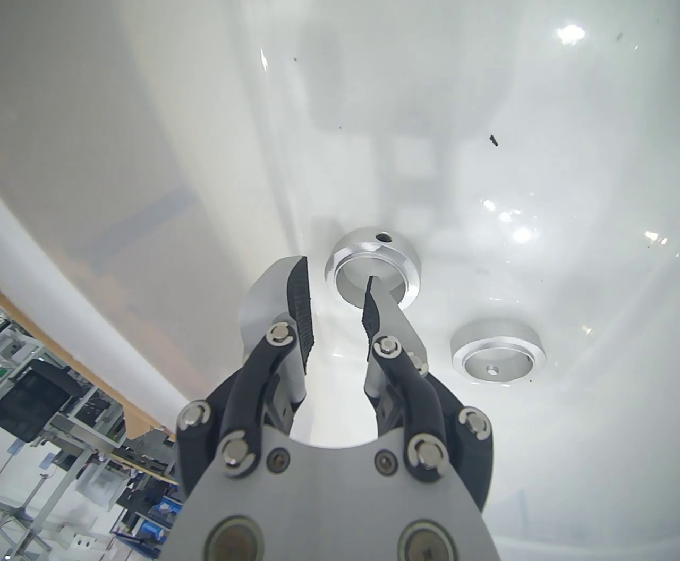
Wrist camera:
Operator: Pixel (350, 320) or pixel (249, 434): which one is farther away from the camera?
a) pixel (249, 434)
b) pixel (350, 320)
Robot: b
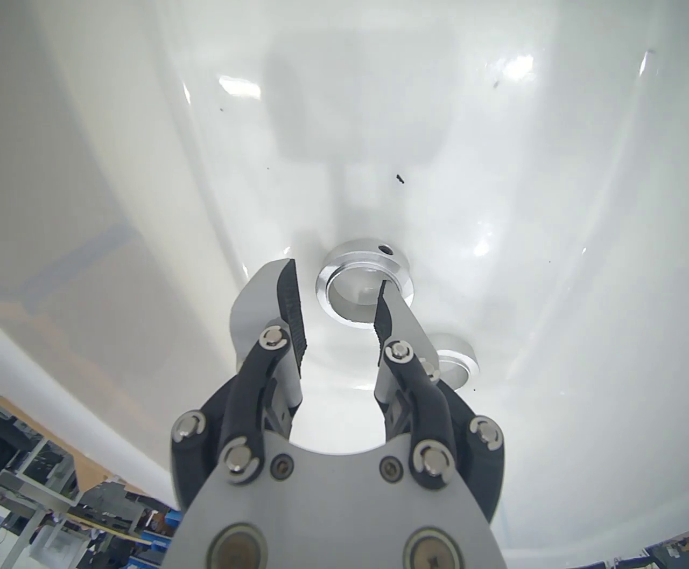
Operator: Pixel (363, 352) or the white tray located at (485, 160): which one is farther away from the camera?
a) the white tray located at (485, 160)
b) pixel (363, 352)
Robot: b
